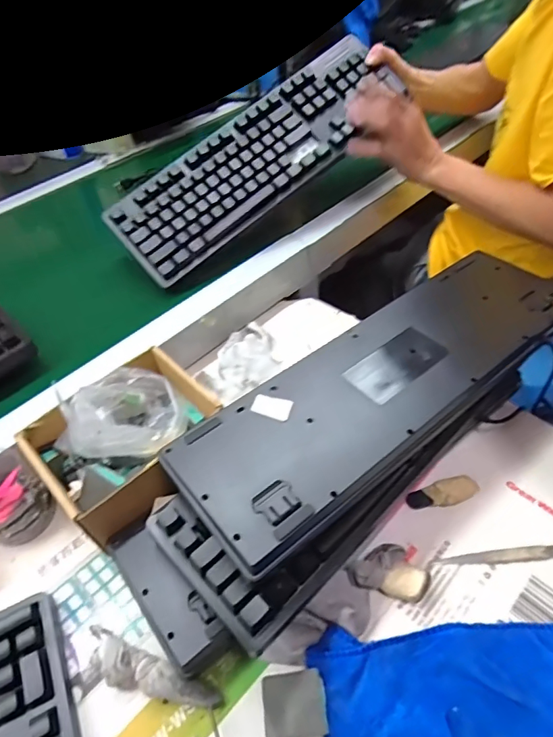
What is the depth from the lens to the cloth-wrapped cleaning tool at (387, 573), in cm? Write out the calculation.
Opposite edges: (346, 566), (426, 592)
True span across the view ≈ 7.2 cm
Apparent span = √((426 − 346)² + (592 − 566)²) = 84 px
Focal length ≈ 470 px
Distance from the camera = focal length × true span ÷ apparent span = 470 × 7.2 ÷ 84 = 40.3 cm
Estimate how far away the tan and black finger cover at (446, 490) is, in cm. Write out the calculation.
Opposite edges: (405, 503), (478, 484)
True span across the view ≈ 7.2 cm
Apparent span = √((478 − 405)² + (503 − 484)²) = 75 px
Distance from the camera = focal length × true span ÷ apparent span = 470 × 7.2 ÷ 75 = 45.1 cm
